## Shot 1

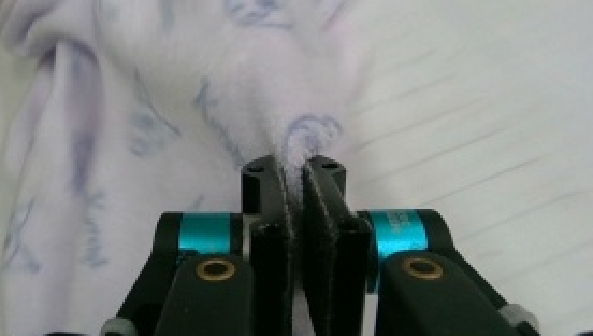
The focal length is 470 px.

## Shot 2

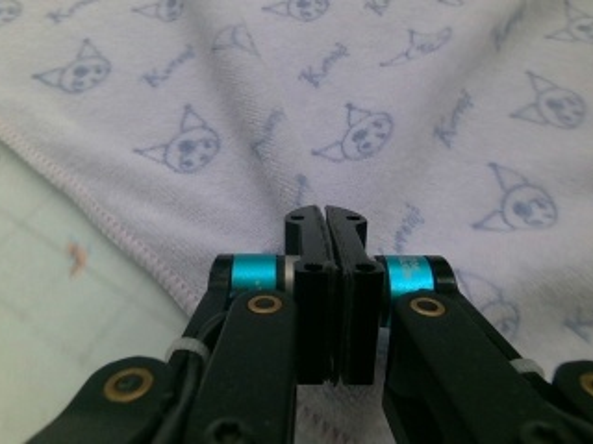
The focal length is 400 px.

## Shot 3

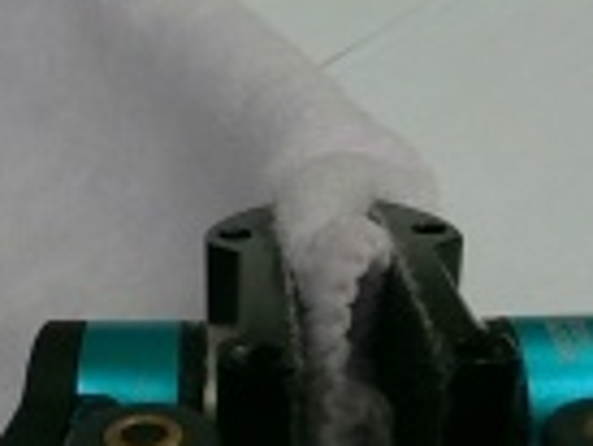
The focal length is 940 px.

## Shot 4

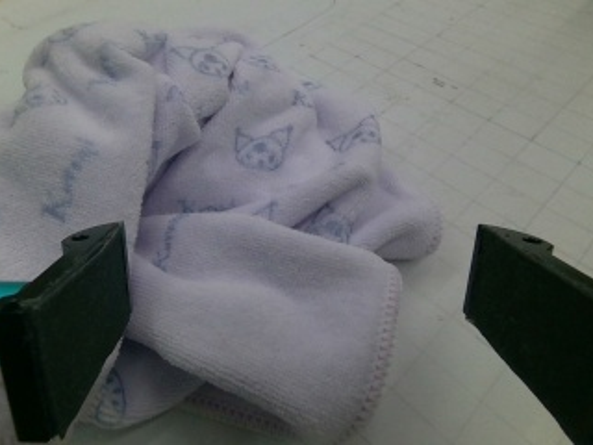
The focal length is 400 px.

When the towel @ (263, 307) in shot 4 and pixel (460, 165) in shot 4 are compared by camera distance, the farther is pixel (460, 165) in shot 4.
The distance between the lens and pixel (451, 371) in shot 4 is 6.0 in.
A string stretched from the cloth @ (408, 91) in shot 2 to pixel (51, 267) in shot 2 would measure 5.5 in.
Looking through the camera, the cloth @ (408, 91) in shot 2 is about 6.2 in away.
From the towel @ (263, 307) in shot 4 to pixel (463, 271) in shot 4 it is 3.9 in.
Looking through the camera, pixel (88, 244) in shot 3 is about 7.3 in away.
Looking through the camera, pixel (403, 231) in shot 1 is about 3.5 in away.
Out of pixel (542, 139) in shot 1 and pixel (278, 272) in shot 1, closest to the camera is pixel (278, 272) in shot 1.
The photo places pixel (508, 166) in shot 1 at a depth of 8.1 in.
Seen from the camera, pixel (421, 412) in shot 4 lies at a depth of 5.6 in.
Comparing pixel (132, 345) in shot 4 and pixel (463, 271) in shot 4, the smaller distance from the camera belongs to pixel (132, 345) in shot 4.
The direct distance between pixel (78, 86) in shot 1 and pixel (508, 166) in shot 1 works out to 8.0 in.
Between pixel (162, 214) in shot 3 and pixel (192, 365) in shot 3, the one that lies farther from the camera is pixel (162, 214) in shot 3.
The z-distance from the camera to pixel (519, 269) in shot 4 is 3.4 in.
